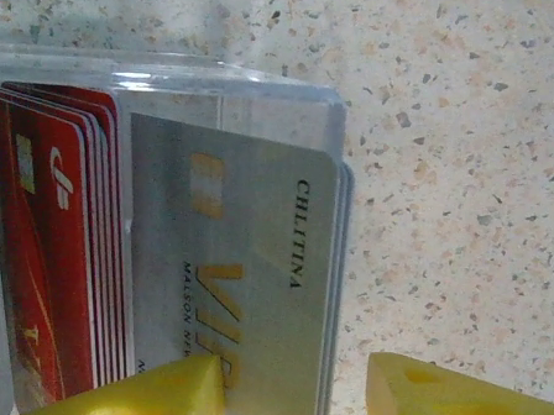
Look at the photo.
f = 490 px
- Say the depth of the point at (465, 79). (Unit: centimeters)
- Approximately 13.2cm.
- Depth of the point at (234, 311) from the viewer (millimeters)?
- About 87mm.
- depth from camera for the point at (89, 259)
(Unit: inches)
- Maybe 3.3in.
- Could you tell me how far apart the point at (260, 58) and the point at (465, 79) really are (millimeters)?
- Roughly 57mm.
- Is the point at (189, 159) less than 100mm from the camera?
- Yes.
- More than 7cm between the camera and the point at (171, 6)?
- Yes.
